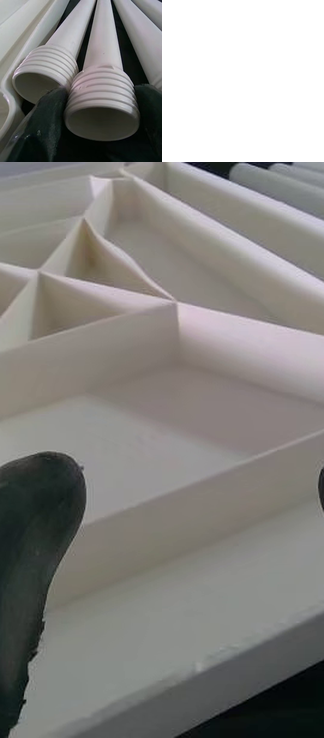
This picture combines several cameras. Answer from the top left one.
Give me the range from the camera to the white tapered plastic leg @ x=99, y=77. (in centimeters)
8.3
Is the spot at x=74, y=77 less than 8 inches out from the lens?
Yes.
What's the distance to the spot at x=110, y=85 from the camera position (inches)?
3.0
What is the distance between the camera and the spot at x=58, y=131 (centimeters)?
7.6
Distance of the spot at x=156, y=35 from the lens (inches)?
5.0
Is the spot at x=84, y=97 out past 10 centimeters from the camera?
No.
